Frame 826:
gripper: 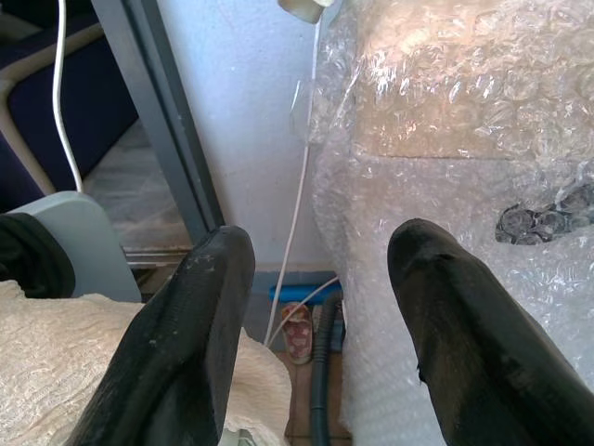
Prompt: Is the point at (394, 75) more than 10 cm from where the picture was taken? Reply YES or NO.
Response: YES.

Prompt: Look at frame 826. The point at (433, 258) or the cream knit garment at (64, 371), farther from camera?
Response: The cream knit garment at (64, 371).

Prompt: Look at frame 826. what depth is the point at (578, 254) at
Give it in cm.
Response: 15 cm.

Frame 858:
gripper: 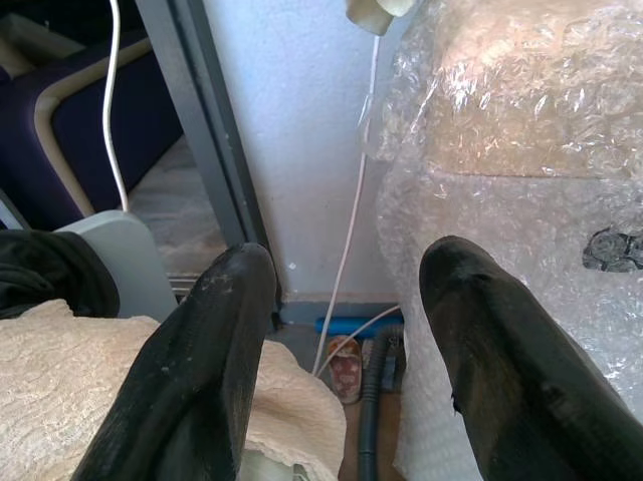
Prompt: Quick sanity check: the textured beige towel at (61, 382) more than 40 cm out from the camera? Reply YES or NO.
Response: NO.

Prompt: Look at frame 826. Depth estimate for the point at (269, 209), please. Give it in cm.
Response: 95 cm.

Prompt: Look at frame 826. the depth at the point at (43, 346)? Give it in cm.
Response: 18 cm.

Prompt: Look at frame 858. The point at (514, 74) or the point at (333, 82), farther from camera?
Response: The point at (333, 82).

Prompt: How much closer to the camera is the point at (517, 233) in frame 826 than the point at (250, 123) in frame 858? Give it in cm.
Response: 65 cm.

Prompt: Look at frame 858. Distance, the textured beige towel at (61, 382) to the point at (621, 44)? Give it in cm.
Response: 25 cm.

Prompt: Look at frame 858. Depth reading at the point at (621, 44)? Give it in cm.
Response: 13 cm.

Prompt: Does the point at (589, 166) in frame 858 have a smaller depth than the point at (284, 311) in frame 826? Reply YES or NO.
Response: YES.

